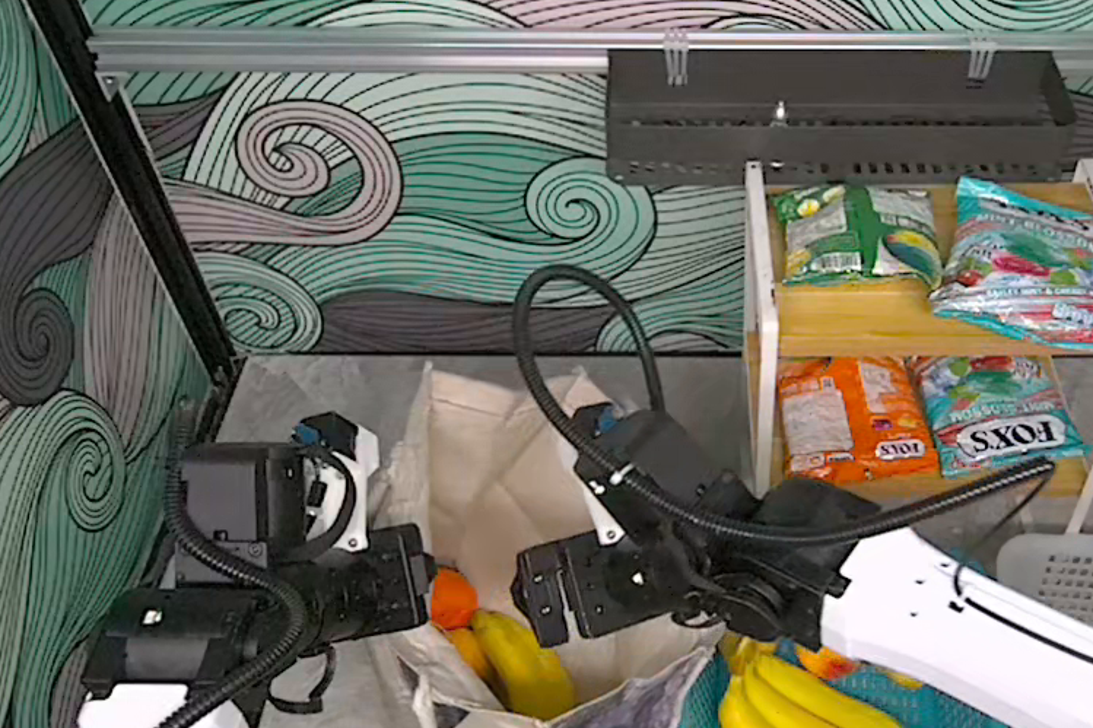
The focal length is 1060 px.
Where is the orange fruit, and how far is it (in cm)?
(453, 607), 96.2 cm
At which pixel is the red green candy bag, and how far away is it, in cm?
(1022, 267), 78.1 cm
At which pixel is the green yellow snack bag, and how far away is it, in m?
(845, 229), 0.800 m
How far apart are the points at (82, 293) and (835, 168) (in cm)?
71.2
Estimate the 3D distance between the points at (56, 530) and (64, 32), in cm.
44.3
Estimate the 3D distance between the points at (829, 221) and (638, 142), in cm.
19.3
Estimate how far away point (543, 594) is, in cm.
68.8
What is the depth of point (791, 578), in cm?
53.2
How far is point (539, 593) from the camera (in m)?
0.69
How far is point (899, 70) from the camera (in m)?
0.96
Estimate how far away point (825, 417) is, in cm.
93.4
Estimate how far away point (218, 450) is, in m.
0.57
